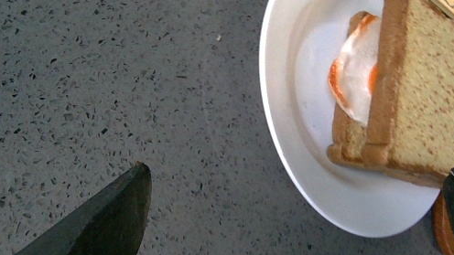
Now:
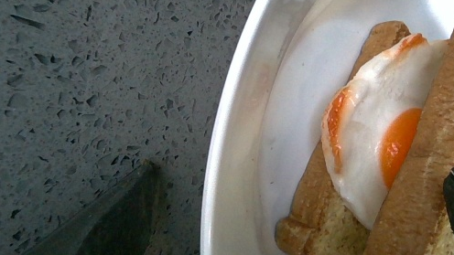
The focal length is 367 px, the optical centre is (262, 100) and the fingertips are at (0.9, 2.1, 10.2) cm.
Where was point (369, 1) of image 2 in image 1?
[337, 8]
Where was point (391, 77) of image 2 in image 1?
[362, 45]
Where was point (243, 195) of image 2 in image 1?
[297, 137]
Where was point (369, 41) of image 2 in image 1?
[349, 29]
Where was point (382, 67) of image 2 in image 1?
[352, 41]
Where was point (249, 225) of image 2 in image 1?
[308, 153]
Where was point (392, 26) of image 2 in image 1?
[358, 15]
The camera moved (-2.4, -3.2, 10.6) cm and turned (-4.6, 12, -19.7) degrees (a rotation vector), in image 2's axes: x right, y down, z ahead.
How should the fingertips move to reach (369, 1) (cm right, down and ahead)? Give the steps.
Same point in image 1: (337, 8)
Lens distortion: small
Without the rotation = (337, 8) rotated by (4.6, -12, 19.7) degrees = (293, -3)
Shift in x = 293 − 369 = -76 px
Pixels from centre = 293 − 262 = 31 px
Depth = (focal length × move right − pixels from centre × move ahead) ÷ shift = (367 × (-2.4) − 31 × 10.6) ÷ (-76) = (-880.8 − 328.6) ÷ (-76) = -1209.4 ÷ (-76) = 15.9 cm
Right of the camera = (x − centre x) × depth ÷ focal length = (369 − 262) × 15.9 ÷ 367 = 4.6 cm
Down from the camera = (y − centre y) × depth ÷ focal length = (1 − 100) × 15.9 ÷ 367 = -4.3 cm
Offset = (right, down, depth) − fingertips = (4.6, -4.3, 15.9) − (0.9, 2.1, 10.2) = (3.7, -6.4, 5.7) cm
Would closing now pinch that exact spot? no
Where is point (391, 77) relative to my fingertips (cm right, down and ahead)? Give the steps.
Same point in image 1: (362, 45)
Lens distortion: small
Without the rotation = (362, 45) rotated by (4.6, -12, 19.7) degrees = (302, 41)
Shift in x = 302 − 391 = -89 px
Pixels from centre = 302 − 262 = 40 px
Depth = (focal length × move right − pixels from centre × move ahead) ÷ shift = (367 × (-2.4) − 40 × 10.6) ÷ (-89) = (-880.8 − 424) ÷ (-89) = -1304.8 ÷ (-89) = 14.7 cm
Right of the camera = (x − centre x) × depth ÷ focal length = (391 − 262) × 14.7 ÷ 367 = 5.2 cm
Down from the camera = (y − centre y) × depth ÷ focal length = (77 − 100) × 14.7 ÷ 367 = -0.9 cm
Offset = (right, down, depth) − fingertips = (5.2, -0.9, 14.7) − (0.9, 2.1, 10.2) = (4.3, -3.0, 4.5) cm
Would closing now pinch that exact spot? no
